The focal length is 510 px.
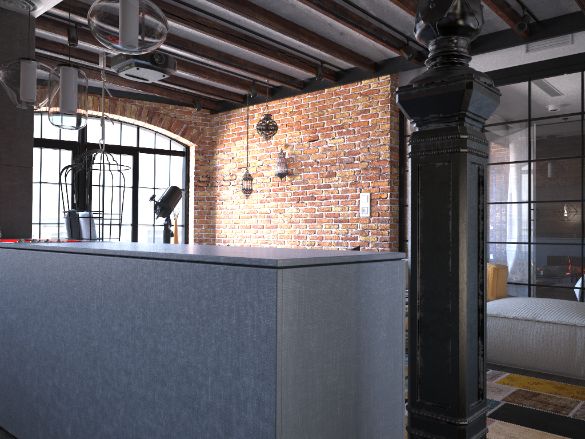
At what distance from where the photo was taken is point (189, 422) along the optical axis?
1.39m

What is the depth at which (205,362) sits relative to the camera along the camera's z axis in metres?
1.34

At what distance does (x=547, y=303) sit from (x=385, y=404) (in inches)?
103

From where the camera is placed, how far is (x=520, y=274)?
4651mm

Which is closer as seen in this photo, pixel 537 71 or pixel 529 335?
pixel 529 335

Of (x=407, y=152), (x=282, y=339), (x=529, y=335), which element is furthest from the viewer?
(x=407, y=152)

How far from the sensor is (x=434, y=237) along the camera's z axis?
1.23 m

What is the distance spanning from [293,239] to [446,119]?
5.04 m

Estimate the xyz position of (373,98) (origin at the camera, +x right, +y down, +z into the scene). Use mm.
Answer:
(882, -1351, 5491)

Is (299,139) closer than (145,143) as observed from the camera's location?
Yes

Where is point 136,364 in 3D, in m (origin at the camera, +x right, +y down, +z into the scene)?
(-0.48, 0.44, 1.56)

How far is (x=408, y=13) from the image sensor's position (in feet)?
12.9

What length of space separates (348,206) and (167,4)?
2.78 meters

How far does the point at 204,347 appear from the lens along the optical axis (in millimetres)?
1347

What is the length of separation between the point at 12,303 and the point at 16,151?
66.7 inches

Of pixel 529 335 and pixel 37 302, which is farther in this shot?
pixel 529 335

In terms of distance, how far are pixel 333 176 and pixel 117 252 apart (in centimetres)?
435

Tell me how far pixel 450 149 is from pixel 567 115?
3.88m

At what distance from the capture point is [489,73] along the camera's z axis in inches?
191

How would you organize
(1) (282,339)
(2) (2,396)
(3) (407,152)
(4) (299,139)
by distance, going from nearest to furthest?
(1) (282,339) → (2) (2,396) → (3) (407,152) → (4) (299,139)

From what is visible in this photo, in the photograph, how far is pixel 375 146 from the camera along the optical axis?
5475mm

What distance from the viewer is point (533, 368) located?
3336mm

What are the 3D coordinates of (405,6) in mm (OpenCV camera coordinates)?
(851, -1629, 3819)
